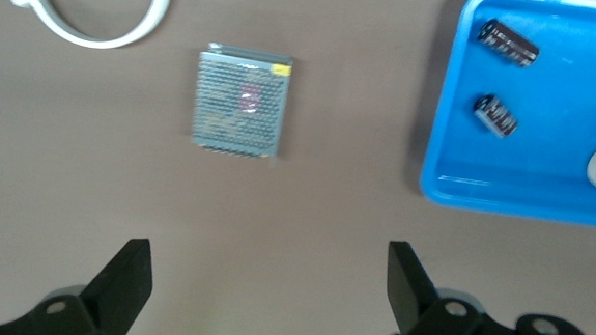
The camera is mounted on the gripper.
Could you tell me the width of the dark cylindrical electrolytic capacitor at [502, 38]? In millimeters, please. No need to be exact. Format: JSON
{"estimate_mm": 26}
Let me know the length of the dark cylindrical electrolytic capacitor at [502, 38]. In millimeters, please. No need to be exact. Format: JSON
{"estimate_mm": 65}
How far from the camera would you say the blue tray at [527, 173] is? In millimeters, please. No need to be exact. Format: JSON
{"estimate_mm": 512}
